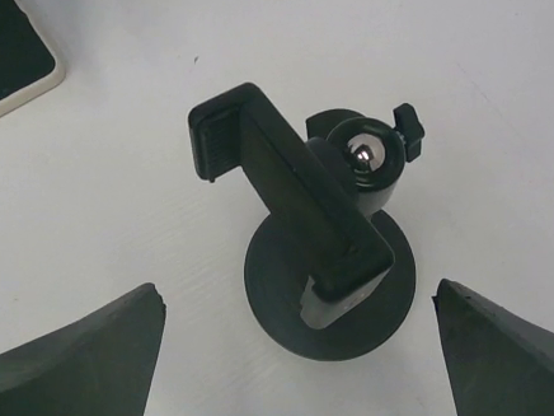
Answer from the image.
What distance separates the spot at (276, 373) from the camera? Measure in centimetres.
Answer:
30.5 cm.
Which of these two is further from the camera: the spot at (192, 132), the spot at (62, 360)?
Answer:
The spot at (192, 132).
Determine the distance from the spot at (62, 360) to the spot at (192, 132). Measure in centimetres.
Answer:
8.1 cm.
